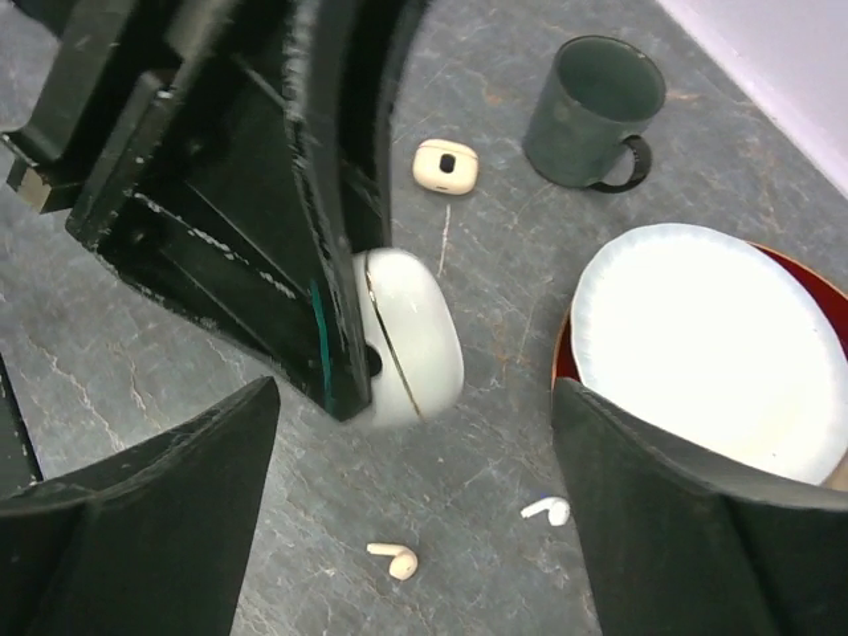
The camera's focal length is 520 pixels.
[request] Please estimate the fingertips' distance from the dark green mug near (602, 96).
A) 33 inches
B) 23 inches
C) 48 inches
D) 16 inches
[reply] D)
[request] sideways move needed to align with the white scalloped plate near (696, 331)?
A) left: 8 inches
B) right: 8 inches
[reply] B)
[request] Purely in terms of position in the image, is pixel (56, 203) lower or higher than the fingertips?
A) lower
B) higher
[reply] B)
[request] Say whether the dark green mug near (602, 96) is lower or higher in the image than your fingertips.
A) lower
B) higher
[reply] B)
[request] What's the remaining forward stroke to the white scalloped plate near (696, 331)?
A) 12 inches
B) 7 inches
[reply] B)
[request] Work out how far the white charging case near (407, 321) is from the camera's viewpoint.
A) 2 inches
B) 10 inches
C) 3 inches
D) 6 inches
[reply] D)
